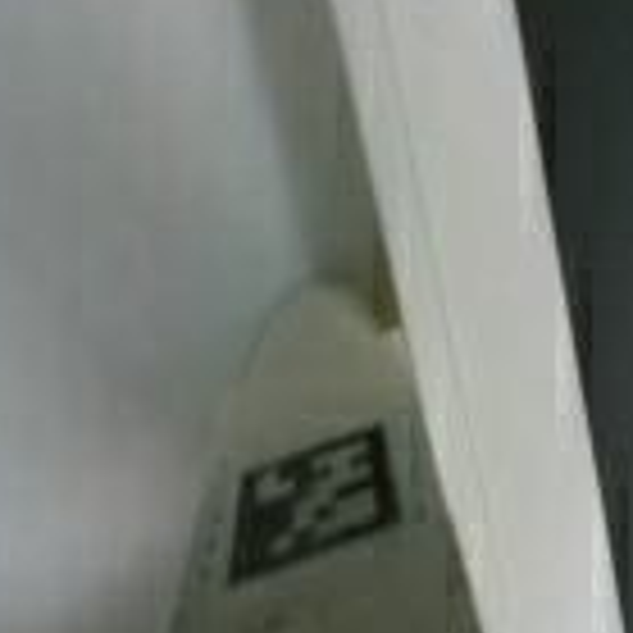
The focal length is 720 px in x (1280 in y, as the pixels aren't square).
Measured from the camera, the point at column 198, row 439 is 15.2 cm away.
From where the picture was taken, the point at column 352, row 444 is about 10.7 cm away.
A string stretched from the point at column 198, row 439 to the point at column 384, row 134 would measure 5.8 cm.
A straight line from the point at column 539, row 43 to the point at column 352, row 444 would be 7.0 cm long.
